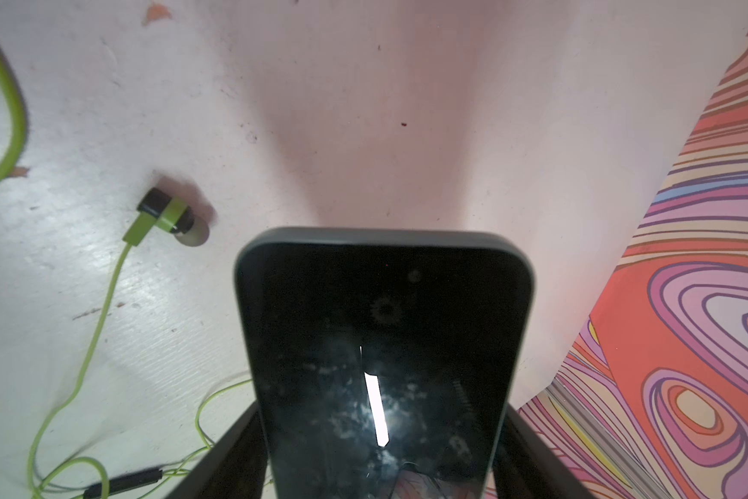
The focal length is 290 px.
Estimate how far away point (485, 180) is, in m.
0.188
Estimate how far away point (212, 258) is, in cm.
13.1
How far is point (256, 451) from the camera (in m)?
0.084
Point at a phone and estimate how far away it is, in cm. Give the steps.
Location: (380, 339)
Opposite edges: (250, 371), (513, 371)
Apparent size = 513 - 250 = 263 px
True size: about 7.1 cm
Distance = focal length * true size / apparent size = 290 * 7.1 / 263 = 7.8 cm
